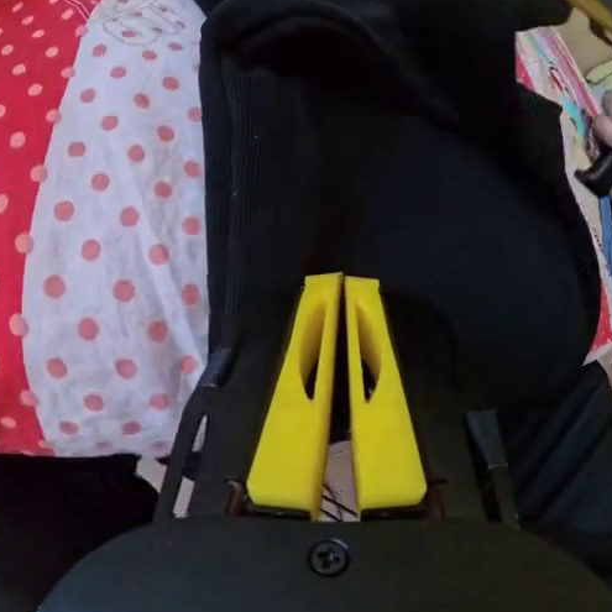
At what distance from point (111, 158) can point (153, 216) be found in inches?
1.50

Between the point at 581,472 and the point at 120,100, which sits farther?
the point at 581,472

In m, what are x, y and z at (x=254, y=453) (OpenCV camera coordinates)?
(-0.011, 0.031, 0.070)

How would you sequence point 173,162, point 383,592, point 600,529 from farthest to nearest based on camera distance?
point 600,529 > point 173,162 > point 383,592

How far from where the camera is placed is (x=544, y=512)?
0.34m

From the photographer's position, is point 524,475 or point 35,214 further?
point 524,475

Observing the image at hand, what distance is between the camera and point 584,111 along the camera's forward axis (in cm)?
74.3

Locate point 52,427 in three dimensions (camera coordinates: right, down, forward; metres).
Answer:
(-0.120, 0.058, 0.137)

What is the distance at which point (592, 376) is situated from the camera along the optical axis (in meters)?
0.46

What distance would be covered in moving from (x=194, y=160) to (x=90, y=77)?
0.08 m

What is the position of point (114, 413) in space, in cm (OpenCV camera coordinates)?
(-9.1, 5.1, 14.9)

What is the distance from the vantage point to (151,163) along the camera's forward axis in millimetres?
159

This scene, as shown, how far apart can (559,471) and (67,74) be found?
64.7 cm

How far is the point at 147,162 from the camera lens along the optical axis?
0.519 feet

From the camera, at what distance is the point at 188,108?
0.17 meters

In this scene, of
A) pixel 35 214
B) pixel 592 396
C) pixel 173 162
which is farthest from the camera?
pixel 592 396

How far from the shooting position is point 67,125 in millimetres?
140

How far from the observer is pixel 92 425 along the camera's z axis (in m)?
0.15

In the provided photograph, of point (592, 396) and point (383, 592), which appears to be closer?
point (383, 592)

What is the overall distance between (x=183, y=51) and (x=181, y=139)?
7.2 centimetres

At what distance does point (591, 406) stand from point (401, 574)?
59.0 cm

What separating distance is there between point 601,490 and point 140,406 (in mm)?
567

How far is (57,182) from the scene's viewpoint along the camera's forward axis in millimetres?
135
